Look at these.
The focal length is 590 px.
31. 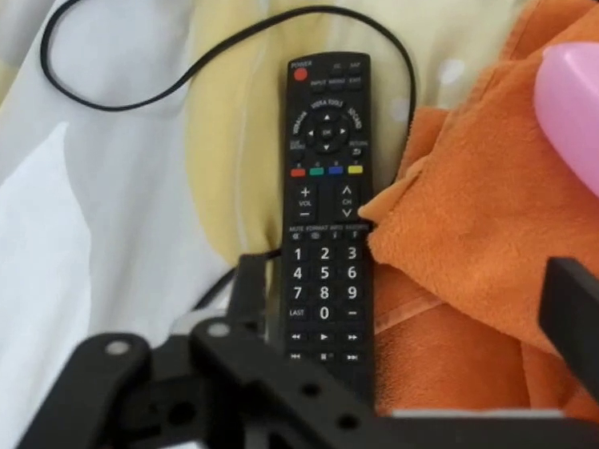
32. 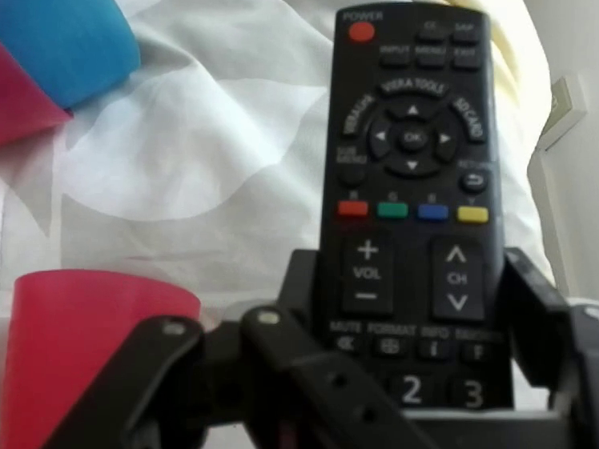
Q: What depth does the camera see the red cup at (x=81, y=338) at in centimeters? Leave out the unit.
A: 21.7
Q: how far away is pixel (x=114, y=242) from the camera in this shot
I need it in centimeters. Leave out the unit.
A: 29.7
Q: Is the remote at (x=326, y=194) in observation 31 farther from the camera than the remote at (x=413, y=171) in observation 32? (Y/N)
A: Y
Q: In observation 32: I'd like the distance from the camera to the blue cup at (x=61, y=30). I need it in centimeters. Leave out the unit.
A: 29.7
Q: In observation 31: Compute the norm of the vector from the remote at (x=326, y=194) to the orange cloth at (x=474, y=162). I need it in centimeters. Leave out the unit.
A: 8.1
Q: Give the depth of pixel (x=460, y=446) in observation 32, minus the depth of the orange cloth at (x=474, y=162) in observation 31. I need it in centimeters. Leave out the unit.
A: -18.7
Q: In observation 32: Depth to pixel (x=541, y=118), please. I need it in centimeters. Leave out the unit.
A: 50.8
